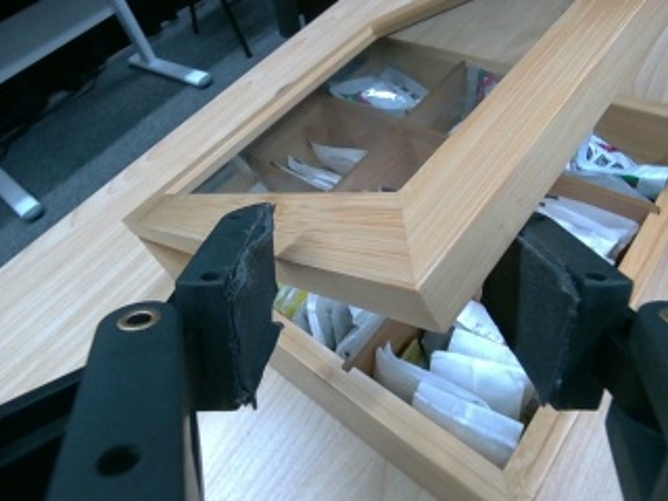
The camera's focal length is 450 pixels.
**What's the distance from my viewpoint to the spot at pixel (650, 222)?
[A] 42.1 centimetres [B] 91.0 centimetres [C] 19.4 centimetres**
C

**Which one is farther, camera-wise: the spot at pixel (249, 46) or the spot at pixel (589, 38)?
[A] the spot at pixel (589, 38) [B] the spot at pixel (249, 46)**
B

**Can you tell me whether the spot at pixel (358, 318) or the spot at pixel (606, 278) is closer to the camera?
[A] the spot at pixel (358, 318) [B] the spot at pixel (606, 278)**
B

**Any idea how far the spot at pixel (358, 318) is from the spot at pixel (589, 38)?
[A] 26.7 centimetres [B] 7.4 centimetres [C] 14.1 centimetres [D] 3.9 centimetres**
C

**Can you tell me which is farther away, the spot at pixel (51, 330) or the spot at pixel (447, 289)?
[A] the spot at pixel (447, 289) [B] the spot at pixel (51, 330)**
B

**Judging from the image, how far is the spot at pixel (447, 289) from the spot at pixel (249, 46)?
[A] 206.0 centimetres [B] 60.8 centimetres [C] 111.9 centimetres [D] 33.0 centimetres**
A

